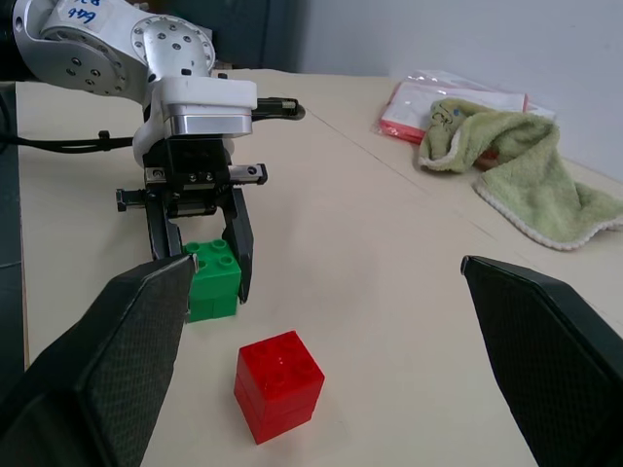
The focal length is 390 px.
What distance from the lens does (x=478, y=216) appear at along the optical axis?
16.98 inches

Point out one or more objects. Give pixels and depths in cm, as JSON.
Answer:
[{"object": "red cube", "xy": [278, 384], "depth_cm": 16.8}]

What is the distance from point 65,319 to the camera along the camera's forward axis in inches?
8.65

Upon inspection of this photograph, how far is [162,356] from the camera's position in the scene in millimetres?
78

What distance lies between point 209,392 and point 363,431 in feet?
0.272

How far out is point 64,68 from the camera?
252 millimetres

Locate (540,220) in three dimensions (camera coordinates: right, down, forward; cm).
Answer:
(26.3, -1.4, 42.9)

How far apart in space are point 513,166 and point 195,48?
0.419 metres

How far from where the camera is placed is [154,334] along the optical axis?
0.245 ft

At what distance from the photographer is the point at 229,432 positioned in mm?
186

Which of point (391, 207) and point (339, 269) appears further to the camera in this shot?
point (391, 207)

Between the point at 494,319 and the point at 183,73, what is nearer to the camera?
the point at 494,319

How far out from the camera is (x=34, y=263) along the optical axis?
24.9 centimetres

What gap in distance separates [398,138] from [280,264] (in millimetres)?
383

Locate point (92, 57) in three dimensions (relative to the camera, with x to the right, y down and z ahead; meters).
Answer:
(-0.137, -0.112, 0.244)

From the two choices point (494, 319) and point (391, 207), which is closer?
point (494, 319)

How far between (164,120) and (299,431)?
0.557 feet

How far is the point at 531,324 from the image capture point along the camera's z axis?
0.236 feet
